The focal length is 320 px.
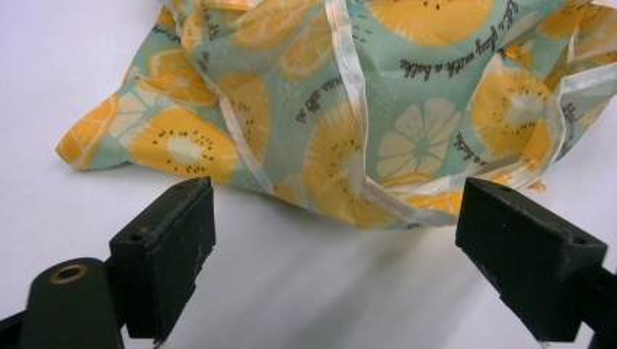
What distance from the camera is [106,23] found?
217mm

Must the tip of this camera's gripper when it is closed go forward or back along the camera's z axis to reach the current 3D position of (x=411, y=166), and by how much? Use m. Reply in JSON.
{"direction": "forward", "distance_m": 0.025}

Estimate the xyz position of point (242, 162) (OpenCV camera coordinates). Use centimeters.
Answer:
(-3.0, -0.6, 14.1)

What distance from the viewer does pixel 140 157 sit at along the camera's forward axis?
145 millimetres

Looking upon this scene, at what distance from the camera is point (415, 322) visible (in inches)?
5.06

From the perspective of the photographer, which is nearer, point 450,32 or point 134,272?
point 134,272

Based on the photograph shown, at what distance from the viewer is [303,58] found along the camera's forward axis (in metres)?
0.116

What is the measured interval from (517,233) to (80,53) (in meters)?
0.251

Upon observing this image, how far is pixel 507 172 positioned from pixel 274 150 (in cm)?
10.5

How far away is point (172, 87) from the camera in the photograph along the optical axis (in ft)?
0.556

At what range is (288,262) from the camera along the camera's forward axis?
0.139 meters

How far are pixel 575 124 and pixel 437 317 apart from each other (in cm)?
10.6

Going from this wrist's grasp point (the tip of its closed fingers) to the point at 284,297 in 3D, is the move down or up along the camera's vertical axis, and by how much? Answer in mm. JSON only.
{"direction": "down", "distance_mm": 44}

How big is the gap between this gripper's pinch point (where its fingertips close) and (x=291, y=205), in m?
0.043

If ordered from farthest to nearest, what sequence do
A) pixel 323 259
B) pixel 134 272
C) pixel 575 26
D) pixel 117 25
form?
pixel 117 25
pixel 575 26
pixel 323 259
pixel 134 272

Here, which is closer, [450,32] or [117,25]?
[450,32]

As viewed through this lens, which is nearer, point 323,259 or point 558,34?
point 323,259

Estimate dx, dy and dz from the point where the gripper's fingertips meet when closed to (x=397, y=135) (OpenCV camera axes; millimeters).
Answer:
(25, -23, 11)

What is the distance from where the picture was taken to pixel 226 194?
154 millimetres

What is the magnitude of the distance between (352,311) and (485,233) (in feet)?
0.223

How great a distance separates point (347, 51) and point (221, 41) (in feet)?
0.204

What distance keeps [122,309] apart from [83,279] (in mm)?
12

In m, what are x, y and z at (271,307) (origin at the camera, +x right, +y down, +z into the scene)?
(-0.015, 0.054, 0.129)

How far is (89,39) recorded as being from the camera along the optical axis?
0.681ft

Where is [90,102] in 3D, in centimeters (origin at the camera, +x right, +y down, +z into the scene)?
(-12.5, -4.2, 18.1)

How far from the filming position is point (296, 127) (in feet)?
0.394

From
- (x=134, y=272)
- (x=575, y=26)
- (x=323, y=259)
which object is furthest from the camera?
(x=575, y=26)
